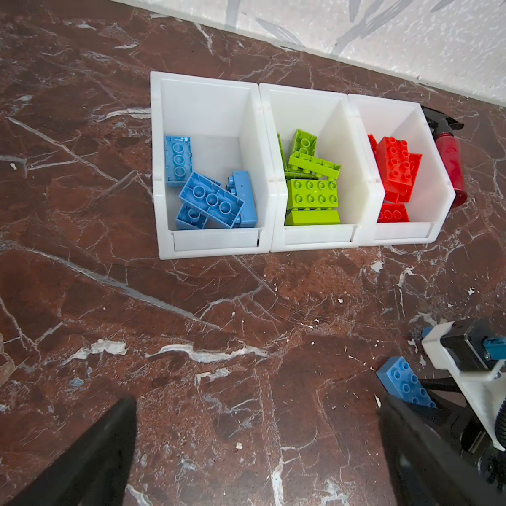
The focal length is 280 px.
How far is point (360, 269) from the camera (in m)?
0.381
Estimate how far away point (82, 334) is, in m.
0.274
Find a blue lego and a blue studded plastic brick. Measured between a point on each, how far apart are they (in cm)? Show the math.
Blue lego: pixel (204, 194), depth ≈ 30.6 cm
Blue studded plastic brick: pixel (398, 378), depth ≈ 32.4 cm
Offset across the image ≈ 29.2 cm
Depth offset = 32.4 - 30.6 = 1.8 cm
Straight-line distance = sqrt(offset across the image^2 + depth offset^2) = sqrt(29.2^2 + 1.8^2) = 29.3 cm
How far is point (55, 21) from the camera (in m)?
0.388
